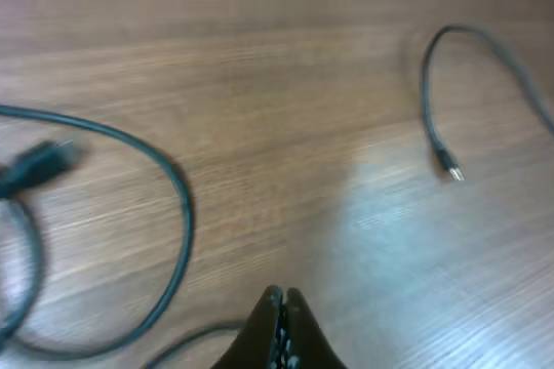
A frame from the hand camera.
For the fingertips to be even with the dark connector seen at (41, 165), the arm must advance 11 cm.
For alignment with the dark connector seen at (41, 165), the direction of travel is left.
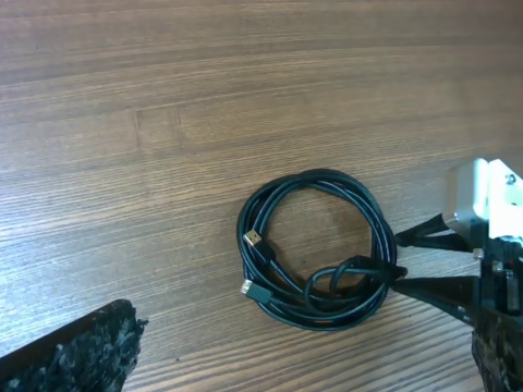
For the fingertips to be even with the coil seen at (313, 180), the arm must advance 24 cm.
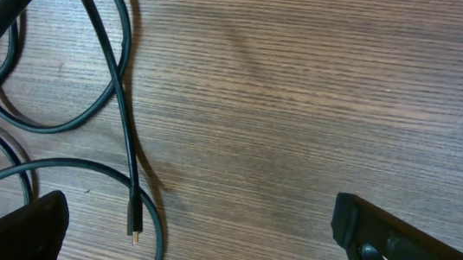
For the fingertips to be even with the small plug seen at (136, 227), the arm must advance 6 cm.
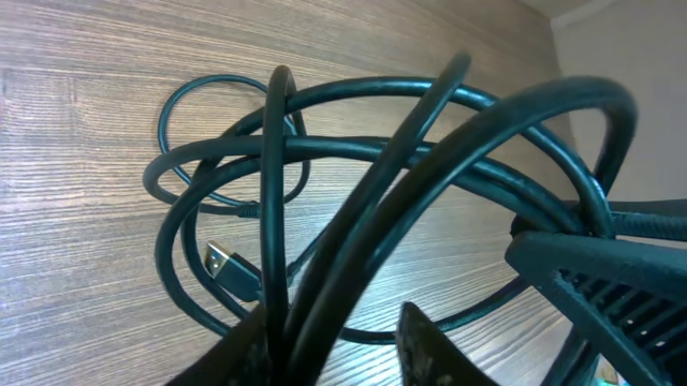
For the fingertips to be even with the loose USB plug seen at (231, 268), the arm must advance 5 cm.
